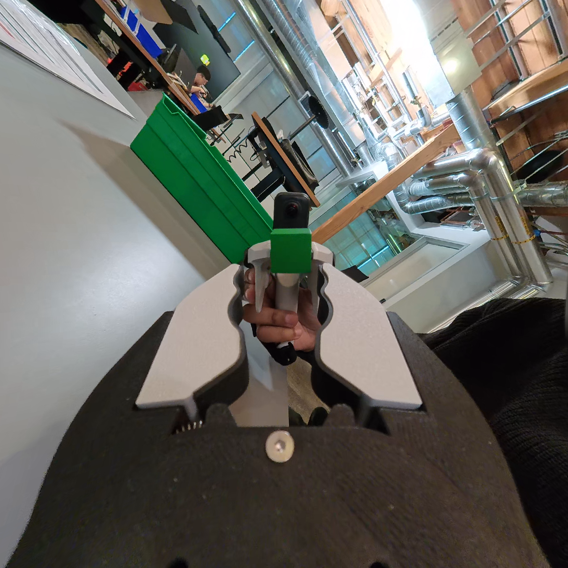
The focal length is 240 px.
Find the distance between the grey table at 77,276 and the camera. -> roughly 167 millimeters
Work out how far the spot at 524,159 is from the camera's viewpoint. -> roughly 2721 millimeters
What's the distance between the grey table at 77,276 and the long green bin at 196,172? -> roughly 303 millimeters
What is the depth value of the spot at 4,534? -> roughly 82 millimeters
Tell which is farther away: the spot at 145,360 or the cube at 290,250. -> the cube at 290,250
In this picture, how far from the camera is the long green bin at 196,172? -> roughly 406 millimeters
